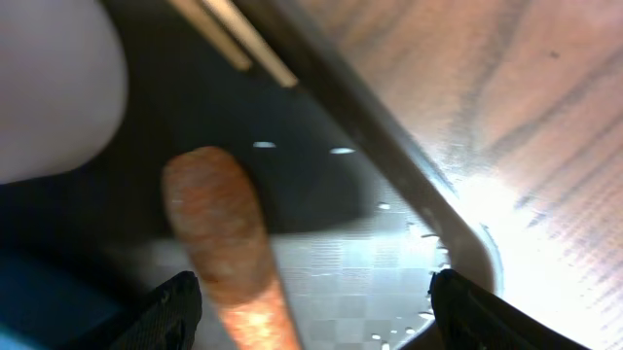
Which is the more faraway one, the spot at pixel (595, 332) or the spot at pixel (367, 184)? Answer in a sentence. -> Between the spot at pixel (595, 332) and the spot at pixel (367, 184), the greater distance from the camera belongs to the spot at pixel (595, 332).
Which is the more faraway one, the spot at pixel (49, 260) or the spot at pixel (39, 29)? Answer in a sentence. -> Between the spot at pixel (49, 260) and the spot at pixel (39, 29), the greater distance from the camera belongs to the spot at pixel (49, 260).
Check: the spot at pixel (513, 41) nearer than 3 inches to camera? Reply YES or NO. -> NO.
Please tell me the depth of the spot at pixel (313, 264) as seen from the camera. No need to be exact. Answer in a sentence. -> The distance between the lens and the spot at pixel (313, 264) is 5 inches.
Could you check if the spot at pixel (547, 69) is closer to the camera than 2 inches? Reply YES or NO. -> NO.
